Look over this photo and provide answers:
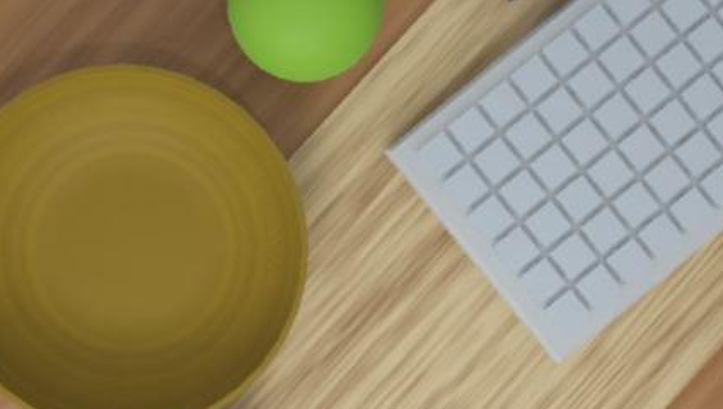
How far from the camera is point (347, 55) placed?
18.39 inches

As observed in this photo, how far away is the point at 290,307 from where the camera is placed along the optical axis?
0.47 metres

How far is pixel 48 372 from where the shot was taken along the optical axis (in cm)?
48.0

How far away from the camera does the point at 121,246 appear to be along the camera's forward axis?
0.50m

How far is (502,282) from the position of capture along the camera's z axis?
19.82 inches

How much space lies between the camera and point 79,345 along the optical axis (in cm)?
49.3

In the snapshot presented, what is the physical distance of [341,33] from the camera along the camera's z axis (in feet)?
1.50

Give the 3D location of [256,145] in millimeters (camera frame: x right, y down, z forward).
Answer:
(-48, -27, 480)

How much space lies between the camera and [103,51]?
50.5 centimetres

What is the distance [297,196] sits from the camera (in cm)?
47.3
